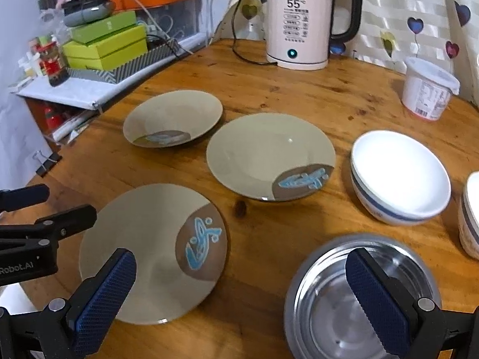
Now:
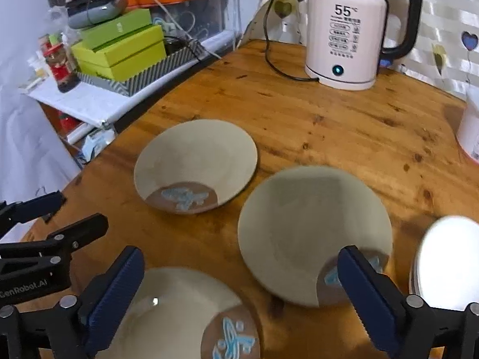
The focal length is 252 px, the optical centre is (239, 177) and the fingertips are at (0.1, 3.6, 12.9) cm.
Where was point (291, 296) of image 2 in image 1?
[252, 195]
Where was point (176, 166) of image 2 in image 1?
[156, 122]
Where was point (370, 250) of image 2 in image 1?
[317, 164]
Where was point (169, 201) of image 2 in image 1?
[152, 141]
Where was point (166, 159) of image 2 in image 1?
[148, 119]
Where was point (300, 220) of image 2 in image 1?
[259, 145]
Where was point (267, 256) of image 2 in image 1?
[231, 171]
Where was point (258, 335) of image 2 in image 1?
[225, 227]
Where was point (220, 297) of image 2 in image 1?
[191, 202]
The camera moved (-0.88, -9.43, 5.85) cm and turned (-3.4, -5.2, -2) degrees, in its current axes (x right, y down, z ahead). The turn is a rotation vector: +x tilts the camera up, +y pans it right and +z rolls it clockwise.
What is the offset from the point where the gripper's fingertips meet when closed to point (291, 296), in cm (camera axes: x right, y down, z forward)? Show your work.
In image 1: (252, 195)
Lens distortion: too large to triangulate
Estimated depth ≈ 18.5 cm
Right of the camera ≈ 4.2 cm
Down from the camera ≈ 9.6 cm
Offset = (right, down, depth) - fingertips = (4.2, 9.6, 18.5) - (0.1, 3.6, 12.9) = (4.1, 6.0, 5.6) cm
Between the fingers? no
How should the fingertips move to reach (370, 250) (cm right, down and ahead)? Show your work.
In image 1: (317, 164)
Lens distortion: too large to triangulate
Estimated depth ≈ 20.3 cm
Right of the camera ≈ 12.1 cm
Down from the camera ≈ 6.7 cm
Offset = (right, down, depth) - fingertips = (12.1, 6.7, 20.3) - (0.1, 3.6, 12.9) = (12.0, 3.1, 7.4) cm
Between the fingers? no
